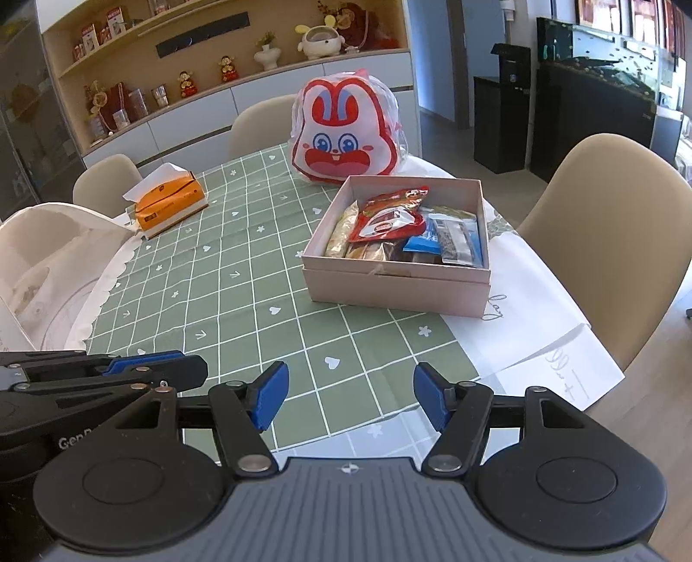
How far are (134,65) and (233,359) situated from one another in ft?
5.81

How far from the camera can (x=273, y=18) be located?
45.44 inches

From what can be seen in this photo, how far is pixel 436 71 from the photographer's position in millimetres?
2732

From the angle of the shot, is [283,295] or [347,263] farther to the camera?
[283,295]

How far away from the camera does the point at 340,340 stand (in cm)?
34.0

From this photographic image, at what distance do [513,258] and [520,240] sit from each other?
4.4cm

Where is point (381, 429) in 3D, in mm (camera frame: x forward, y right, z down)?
(267, 28, 121)

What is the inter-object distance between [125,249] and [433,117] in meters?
3.50

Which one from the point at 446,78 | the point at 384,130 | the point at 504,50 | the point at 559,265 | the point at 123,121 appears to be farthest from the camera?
the point at 446,78

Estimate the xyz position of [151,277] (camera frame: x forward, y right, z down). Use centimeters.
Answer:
(49.2, -34.8, -2.5)

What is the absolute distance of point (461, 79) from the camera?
100.58 inches

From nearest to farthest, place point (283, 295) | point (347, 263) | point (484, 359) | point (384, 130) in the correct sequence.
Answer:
point (484, 359)
point (347, 263)
point (283, 295)
point (384, 130)

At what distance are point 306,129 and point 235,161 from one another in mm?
269

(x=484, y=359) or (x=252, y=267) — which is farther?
(x=252, y=267)

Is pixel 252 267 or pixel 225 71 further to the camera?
pixel 225 71

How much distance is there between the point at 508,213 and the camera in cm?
179.1

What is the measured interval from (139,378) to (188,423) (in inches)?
2.24

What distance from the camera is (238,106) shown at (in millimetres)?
1224

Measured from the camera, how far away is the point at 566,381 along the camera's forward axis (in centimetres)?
25.9

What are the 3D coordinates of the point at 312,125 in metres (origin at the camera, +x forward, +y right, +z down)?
(0.520, -0.067, -0.297)

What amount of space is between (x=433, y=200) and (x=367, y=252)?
0.520 feet

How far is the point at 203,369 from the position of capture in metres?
0.16

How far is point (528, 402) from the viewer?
0.08 m
